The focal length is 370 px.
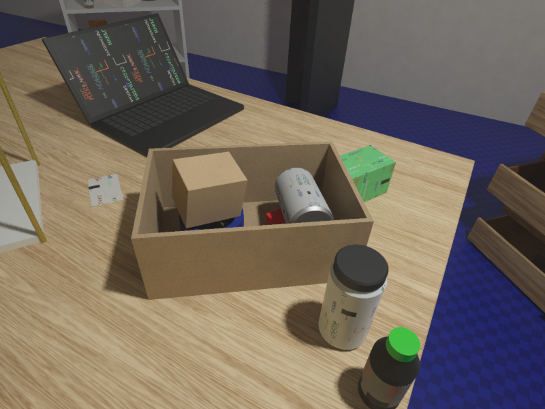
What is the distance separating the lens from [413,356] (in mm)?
356

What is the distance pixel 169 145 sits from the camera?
0.81 m

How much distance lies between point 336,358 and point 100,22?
227.0 centimetres

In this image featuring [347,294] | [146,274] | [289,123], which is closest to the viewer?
[347,294]

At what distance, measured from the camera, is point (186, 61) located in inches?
85.45

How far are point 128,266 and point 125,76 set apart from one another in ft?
1.86

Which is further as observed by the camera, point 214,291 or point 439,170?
point 439,170

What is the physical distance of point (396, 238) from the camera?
0.63 metres

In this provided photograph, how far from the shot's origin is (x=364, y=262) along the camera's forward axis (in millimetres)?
407

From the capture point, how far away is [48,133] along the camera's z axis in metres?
0.84

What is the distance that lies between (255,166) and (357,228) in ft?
0.74

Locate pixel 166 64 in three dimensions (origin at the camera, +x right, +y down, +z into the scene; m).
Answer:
(-0.286, -0.378, 1.003)

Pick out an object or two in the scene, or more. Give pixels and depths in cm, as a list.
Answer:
- laptop (135, 84): 93.8 cm
- can (300, 198): 52.5 cm
- box (208, 188): 50.2 cm
- bottle (390, 369): 36.6 cm

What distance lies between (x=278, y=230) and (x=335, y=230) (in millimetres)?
75

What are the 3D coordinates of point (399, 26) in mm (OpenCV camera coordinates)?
(792, -1110, 2317)

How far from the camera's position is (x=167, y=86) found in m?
1.00

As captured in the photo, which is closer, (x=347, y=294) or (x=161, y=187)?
(x=347, y=294)

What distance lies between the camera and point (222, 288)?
520 millimetres
